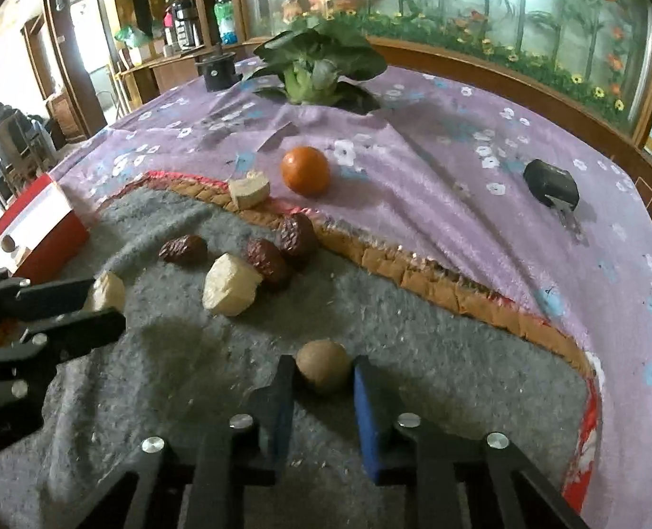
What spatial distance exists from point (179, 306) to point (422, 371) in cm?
12.8

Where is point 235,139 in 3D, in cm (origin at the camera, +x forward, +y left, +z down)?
(26.9, 9.0, -12.8)

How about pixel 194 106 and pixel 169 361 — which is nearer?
pixel 169 361

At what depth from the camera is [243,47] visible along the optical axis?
1101mm

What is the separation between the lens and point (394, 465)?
6.0 centimetres

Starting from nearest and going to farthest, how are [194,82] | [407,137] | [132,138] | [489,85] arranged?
[407,137]
[132,138]
[194,82]
[489,85]

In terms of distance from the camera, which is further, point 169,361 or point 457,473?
point 169,361

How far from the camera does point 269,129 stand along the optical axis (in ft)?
0.910

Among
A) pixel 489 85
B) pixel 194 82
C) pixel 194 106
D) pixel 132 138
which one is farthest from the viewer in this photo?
pixel 489 85

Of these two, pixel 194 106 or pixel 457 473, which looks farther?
pixel 194 106

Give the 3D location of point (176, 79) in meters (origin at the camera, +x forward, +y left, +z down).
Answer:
(1.218, 0.796, -1.040)

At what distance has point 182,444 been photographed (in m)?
0.061

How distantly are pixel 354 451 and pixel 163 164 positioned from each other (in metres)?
0.280

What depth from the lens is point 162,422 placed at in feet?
0.345

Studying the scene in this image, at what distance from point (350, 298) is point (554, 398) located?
11.8cm

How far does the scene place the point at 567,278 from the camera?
0.154m

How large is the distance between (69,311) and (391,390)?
6.34 inches

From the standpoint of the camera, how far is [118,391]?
11.2cm

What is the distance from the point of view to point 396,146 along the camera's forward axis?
0.217 meters

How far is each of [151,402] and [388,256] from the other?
14.3 centimetres

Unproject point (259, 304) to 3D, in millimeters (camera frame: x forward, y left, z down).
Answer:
(144, 34, 20)

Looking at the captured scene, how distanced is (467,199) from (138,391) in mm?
247

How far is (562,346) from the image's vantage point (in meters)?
0.110
